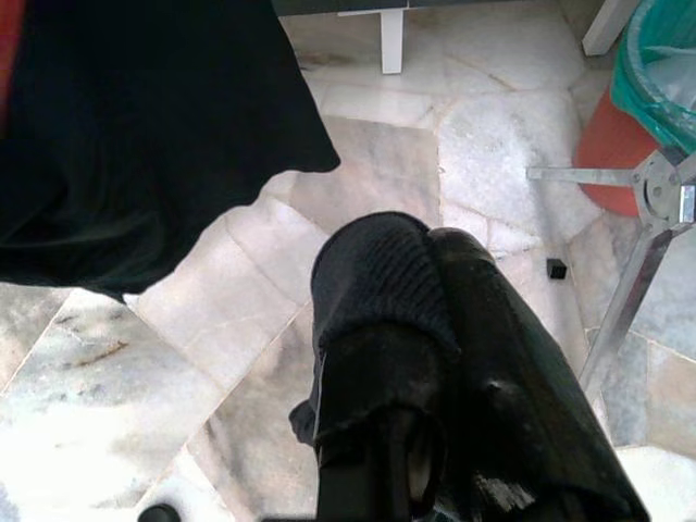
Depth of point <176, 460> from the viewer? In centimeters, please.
64.9 centimeters

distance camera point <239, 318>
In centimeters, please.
70.5 centimeters

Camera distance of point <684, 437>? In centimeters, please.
61.0 centimeters

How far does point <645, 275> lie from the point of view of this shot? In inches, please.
16.9 inches

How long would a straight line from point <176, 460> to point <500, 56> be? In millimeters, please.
887 millimeters

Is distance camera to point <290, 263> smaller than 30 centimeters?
no

